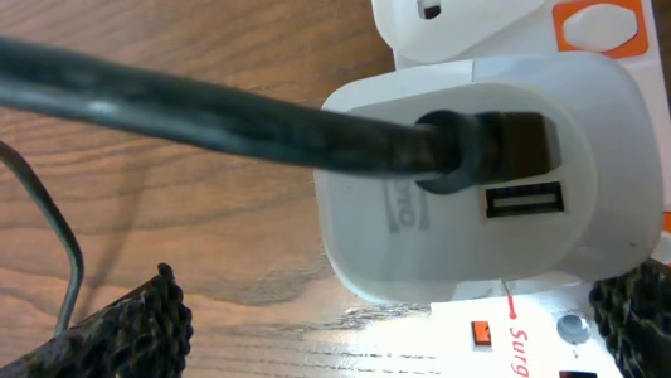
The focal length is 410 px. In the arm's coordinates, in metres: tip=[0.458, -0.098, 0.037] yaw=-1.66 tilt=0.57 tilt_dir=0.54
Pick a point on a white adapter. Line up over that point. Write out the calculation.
White adapter: pixel (546, 231)
Where the gripper would land: (373, 299)
Offset right in the image ≈ 0.036 m
Offset up in the image ≈ 0.020 m
Image right, in the arm's axes = (cos(yaw), sin(yaw)) = (cos(-1.66), sin(-1.66)) = (-0.089, -0.996)
Image up, in the arm's axes = (-sin(yaw), cos(yaw)) = (0.996, -0.089)
Move = offset right × image right + offset up × image up = 0.036 × (-0.089, -0.996) + 0.020 × (0.996, -0.089) = (0.017, -0.038) m
Target = tip + move = (0.458, -0.098) + (0.017, -0.038) = (0.475, -0.136) m
Length of the move = √(0.017² + (-0.038)²) = 0.042 m
Lined up before the move (within 0.02 m)? 0.042 ≥ 0.02, so no
